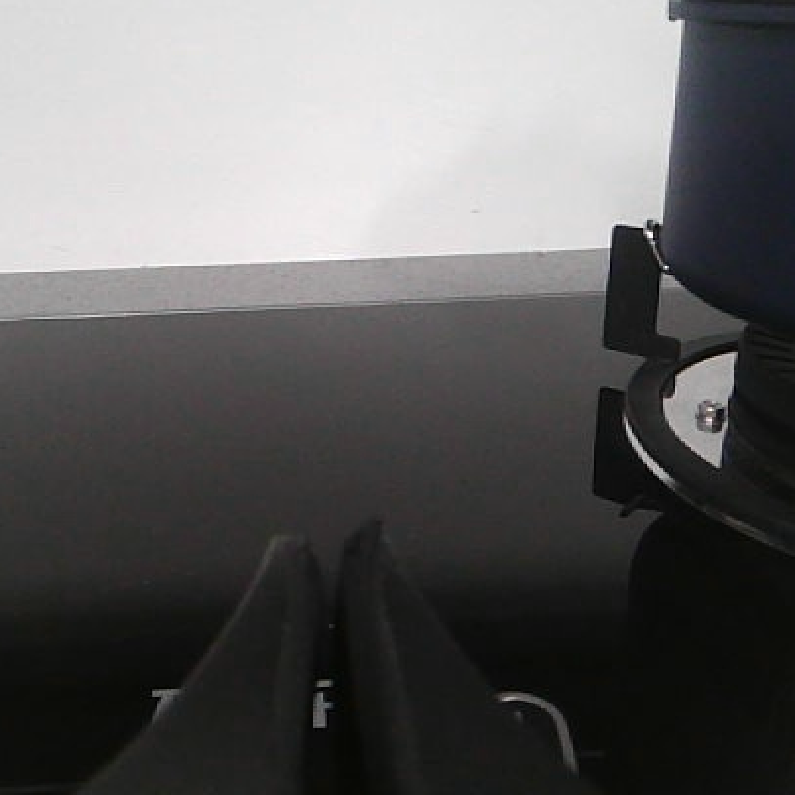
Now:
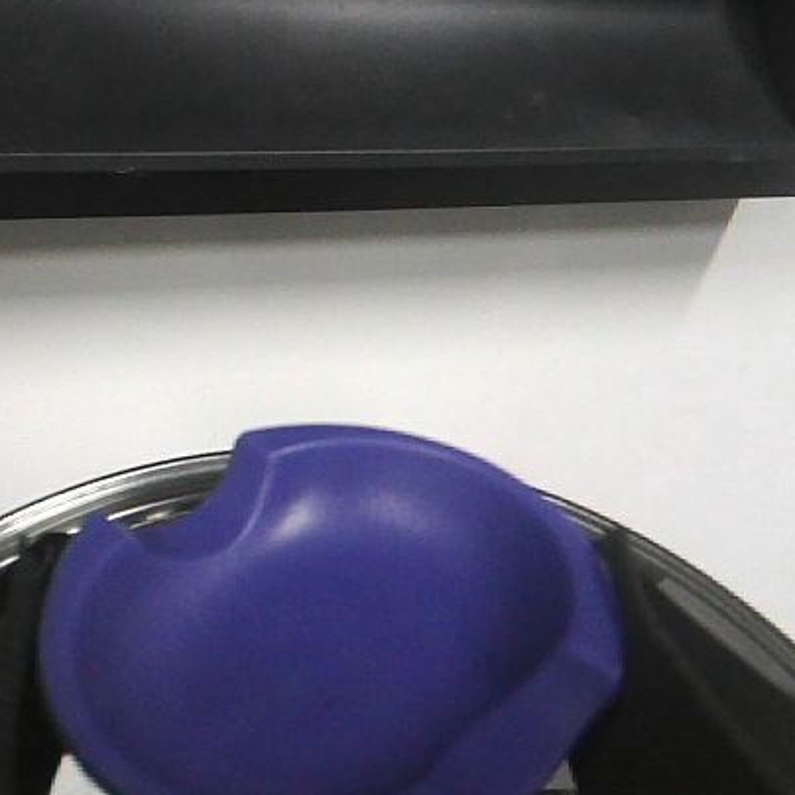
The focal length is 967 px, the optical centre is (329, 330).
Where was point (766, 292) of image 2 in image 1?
out of view
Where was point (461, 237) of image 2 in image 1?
out of view
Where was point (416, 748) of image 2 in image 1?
out of view
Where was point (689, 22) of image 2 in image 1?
out of view
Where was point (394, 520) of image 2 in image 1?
out of view
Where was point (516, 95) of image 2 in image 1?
out of view
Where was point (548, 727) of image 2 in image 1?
out of view
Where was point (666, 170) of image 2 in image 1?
out of view
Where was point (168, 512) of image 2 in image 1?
out of view
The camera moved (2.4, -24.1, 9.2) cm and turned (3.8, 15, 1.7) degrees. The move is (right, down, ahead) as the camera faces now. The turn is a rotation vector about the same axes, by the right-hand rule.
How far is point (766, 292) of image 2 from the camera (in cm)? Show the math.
Same point in image 1: out of view, so can't triangulate
Depth: about 51.0 cm
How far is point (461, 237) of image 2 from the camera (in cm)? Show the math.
Same point in image 1: out of view, so can't triangulate
Depth: about 44.7 cm
